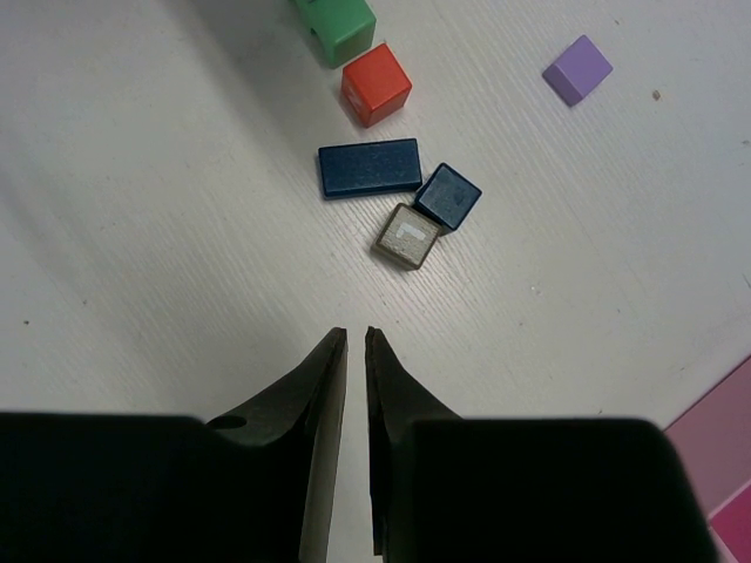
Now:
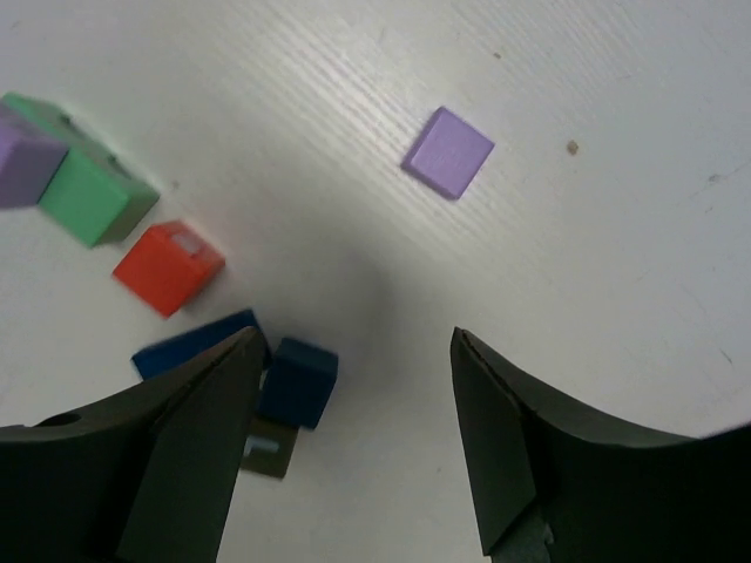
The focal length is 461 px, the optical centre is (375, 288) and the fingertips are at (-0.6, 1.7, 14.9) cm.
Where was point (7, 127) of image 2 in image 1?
out of view
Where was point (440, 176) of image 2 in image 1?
[574, 77]
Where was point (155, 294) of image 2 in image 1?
[364, 88]
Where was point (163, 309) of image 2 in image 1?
[371, 99]
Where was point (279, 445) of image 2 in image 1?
[426, 235]
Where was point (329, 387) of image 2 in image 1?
[472, 202]
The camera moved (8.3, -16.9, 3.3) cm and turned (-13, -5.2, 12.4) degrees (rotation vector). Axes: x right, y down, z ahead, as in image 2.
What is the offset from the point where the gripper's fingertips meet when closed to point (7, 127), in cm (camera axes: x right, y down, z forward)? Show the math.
In image 1: out of view, so can't triangulate
Depth by eye ≈ 15.3 cm
Right of the camera ≈ -12.4 cm
Down from the camera ≈ -5.4 cm
From the fingertips = (right, down, depth) - fingertips = (-12.4, -5.4, 15.3) - (-0.6, 1.7, 14.9) = (-11.8, -7.1, 0.4) cm
Would the fingertips close on that exact spot? no
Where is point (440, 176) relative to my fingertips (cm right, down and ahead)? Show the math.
In image 1: (574, 77)
Lens distortion: small
Without the rotation = (574, 77) rotated by (13, 5.2, -12.4) degrees = (589, -135)
Shift in y = -135 - 176 = -311 px
Pixels from centre = -135 - 288 = -423 px
Depth = (focal length · move down - pixels from centre · move ahead) / shift = (461 · (-16.9) - (-423) · 3.3) / (-311) = (-7790.9 - (-1395.9)) / (-311) = -6395 / (-311) = 20.6 cm
Right of the camera = (x - centre x) · depth / focal length = (440 - 375) · 20.6 / 461 = 2.9 cm
Down from the camera = (y - centre y) · depth / focal length = (176 - 288) · 20.6 / 461 = -5.0 cm
From the fingertips = (right, down, depth) - fingertips = (2.9, -5.0, 20.6) - (-0.6, 1.7, 14.9) = (3.5, -6.7, 5.7) cm
Would the fingertips close on that exact spot? no
